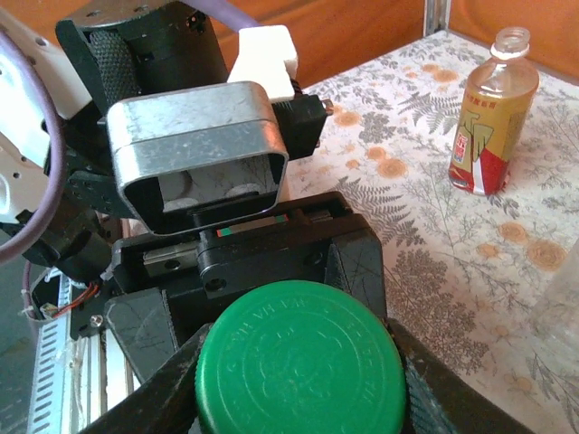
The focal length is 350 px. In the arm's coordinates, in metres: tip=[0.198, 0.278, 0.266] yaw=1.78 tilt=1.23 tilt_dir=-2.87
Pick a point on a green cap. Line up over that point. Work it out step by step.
Green cap: at (298, 359)
Going straight down, the gripper lands at: (298, 338)
Offset right in the image ≈ 0.005 m
Offset up in the image ≈ -0.018 m
Image right, in the arm's axes = (cos(yaw), sin(yaw)) = (cos(1.78), sin(1.78)) = (-0.208, 0.978)
Image up, in the arm's axes = (-sin(yaw), cos(yaw)) = (-0.978, -0.208)
Move = offset right × image right + offset up × image up = 0.005 × (-0.208, 0.978) + (-0.018) × (-0.978, -0.208) = (0.017, 0.009) m
Target = tip + move = (0.198, 0.278) + (0.017, 0.009) = (0.215, 0.287) m
Length of the move = √(0.017² + 0.009²) = 0.019 m
Already lined up (within 0.02 m)? 0.019 < 0.02, so yes
